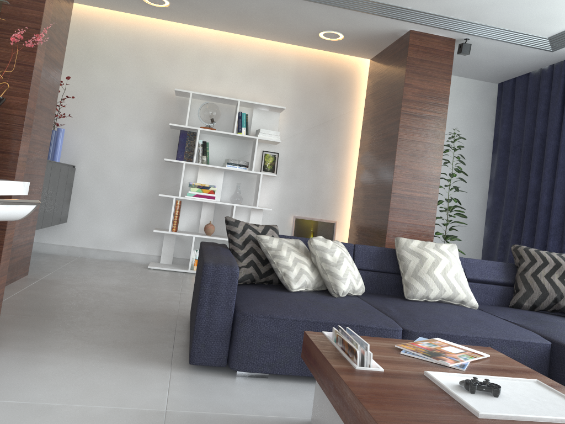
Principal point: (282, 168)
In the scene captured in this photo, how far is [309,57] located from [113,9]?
7.03 ft

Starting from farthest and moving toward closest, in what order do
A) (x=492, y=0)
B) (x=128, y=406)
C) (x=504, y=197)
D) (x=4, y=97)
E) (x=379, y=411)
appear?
(x=504, y=197) > (x=492, y=0) > (x=4, y=97) > (x=128, y=406) > (x=379, y=411)

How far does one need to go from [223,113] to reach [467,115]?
9.28 feet

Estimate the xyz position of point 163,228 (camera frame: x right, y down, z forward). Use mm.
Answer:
(-1246, 632, 5105)

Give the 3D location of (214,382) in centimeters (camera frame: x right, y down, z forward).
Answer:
(-30, 94, 214)

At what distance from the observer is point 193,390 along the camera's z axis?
2031mm

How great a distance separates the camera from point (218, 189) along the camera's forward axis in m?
5.23

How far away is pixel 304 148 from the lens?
5.45 meters

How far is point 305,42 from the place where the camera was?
522cm

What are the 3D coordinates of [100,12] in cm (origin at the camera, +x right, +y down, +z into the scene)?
(-191, -163, 512)

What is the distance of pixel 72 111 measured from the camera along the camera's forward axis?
503 centimetres

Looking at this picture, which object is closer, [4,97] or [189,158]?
[4,97]

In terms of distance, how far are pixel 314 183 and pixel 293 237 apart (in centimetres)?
225

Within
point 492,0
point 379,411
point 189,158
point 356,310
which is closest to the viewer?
point 379,411

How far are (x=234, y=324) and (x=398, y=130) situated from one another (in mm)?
2726

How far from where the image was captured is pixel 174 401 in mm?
1898

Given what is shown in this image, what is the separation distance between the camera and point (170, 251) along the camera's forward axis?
5.11 metres

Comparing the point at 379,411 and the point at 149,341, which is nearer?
the point at 379,411

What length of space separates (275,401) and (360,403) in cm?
89

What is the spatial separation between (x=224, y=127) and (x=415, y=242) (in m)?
2.69

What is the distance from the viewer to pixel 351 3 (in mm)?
4082

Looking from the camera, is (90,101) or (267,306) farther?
(90,101)

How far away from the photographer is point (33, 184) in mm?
3635
